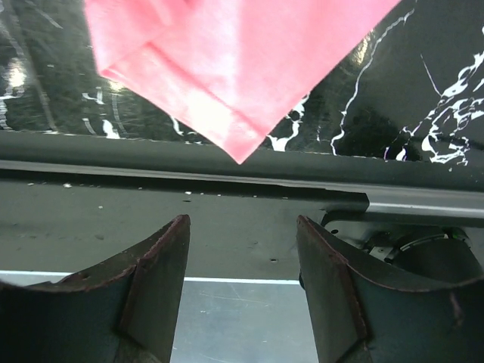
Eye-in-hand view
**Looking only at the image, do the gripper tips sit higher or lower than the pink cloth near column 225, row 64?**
lower

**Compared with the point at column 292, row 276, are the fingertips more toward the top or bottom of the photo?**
top

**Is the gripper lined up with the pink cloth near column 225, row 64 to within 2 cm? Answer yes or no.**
no

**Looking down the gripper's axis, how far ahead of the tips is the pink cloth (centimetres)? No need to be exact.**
6 cm

